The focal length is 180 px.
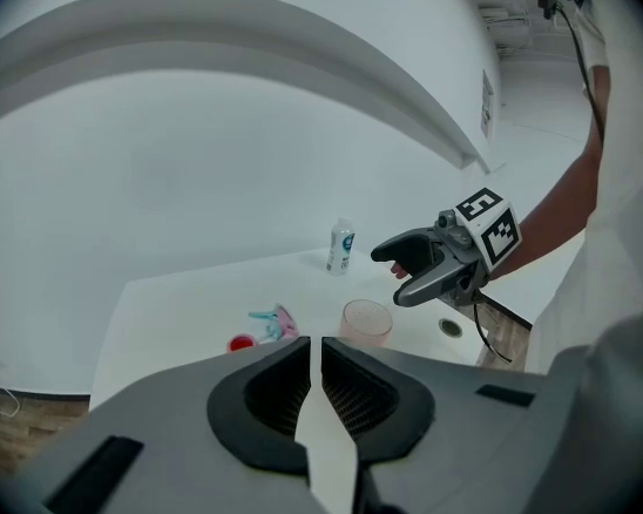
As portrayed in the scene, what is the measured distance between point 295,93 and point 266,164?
0.254 meters

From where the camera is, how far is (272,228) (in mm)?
592

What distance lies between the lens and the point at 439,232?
231mm

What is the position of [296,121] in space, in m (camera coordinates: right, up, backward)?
(-0.079, 0.432, -0.476)

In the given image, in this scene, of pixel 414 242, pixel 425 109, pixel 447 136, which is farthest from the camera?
pixel 447 136

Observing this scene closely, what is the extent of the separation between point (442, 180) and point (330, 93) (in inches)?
41.83

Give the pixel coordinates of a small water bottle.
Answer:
(343,244)

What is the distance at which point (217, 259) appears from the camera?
52.7 centimetres

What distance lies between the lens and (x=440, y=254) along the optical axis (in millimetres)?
208

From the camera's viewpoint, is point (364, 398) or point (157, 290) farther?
point (157, 290)

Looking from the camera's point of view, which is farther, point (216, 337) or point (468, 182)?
point (468, 182)

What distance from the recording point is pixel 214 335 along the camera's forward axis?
0.961 ft

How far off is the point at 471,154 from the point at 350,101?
1327 millimetres

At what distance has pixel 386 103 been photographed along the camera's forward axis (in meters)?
0.607

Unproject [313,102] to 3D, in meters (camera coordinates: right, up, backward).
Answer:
(-0.023, 0.512, -0.472)

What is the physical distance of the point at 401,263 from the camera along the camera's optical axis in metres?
0.284

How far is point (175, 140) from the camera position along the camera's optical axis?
12.96 inches

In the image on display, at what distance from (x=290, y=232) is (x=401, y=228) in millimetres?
722
